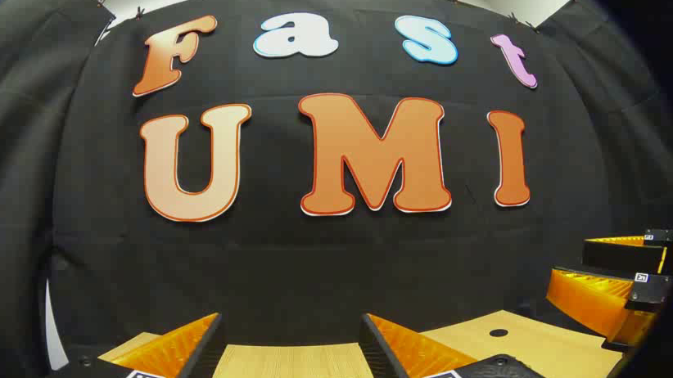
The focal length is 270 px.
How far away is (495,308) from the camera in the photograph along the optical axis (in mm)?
595

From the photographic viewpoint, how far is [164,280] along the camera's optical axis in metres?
0.467

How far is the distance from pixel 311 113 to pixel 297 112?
3.2 cm

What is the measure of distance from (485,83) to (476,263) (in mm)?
589

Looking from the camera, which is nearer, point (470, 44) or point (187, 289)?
point (187, 289)

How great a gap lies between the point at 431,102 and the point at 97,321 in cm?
112.7

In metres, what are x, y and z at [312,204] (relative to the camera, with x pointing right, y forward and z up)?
(-0.048, 0.521, -0.034)

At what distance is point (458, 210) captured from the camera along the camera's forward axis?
0.587m

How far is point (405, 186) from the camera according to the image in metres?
0.555

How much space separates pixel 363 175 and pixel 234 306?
0.429 m

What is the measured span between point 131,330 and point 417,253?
0.771 metres

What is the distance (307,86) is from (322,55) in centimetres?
11.4

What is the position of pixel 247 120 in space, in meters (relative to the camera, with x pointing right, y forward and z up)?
(-0.187, 0.526, 0.171)

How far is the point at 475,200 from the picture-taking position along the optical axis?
1.962ft

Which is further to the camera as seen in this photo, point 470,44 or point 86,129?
point 470,44

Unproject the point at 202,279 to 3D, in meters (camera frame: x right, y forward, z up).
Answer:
(-0.286, 0.483, -0.224)

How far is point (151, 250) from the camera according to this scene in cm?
46.7

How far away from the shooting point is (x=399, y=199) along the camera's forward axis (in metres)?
0.551

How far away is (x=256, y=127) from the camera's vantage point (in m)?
0.527

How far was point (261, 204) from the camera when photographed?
516 millimetres
